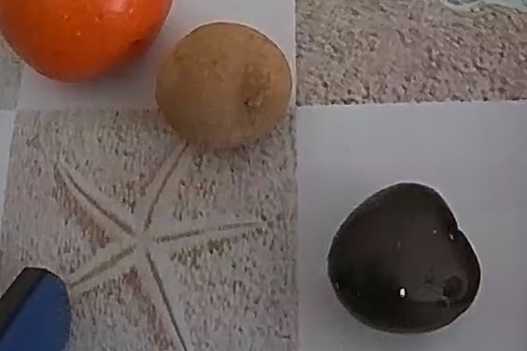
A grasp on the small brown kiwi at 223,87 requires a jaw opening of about 0.026 m.
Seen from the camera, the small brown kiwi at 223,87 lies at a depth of 0.110 m.
